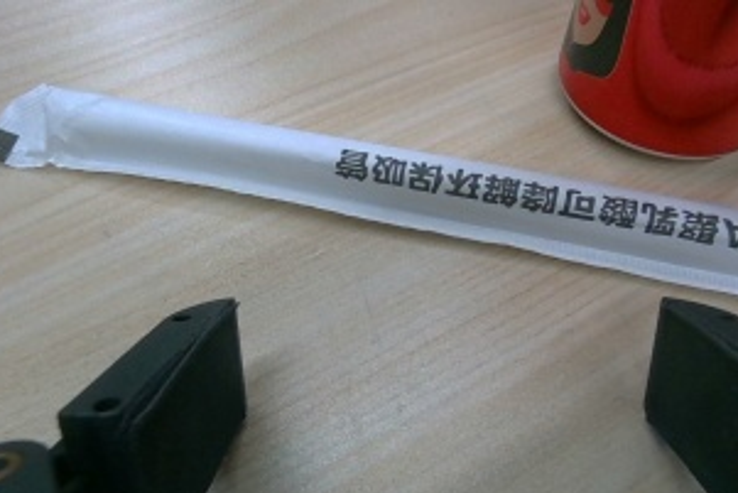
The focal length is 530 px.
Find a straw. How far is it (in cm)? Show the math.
Location: (437, 194)
Edge pixels: (453, 236), (466, 164)
Size in pixels = sqrt((466 - 453)^2 + (236 - 164)^2) = 73 px
True size ≈ 1.6 cm
Depth = focal length * true size / size in pixels = 530 * 1.6 / 73 = 11.6 cm
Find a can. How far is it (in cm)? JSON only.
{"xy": [697, 74], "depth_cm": 11.4}
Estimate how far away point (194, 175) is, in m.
0.13
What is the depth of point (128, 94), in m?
0.14
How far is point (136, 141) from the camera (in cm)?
12.7
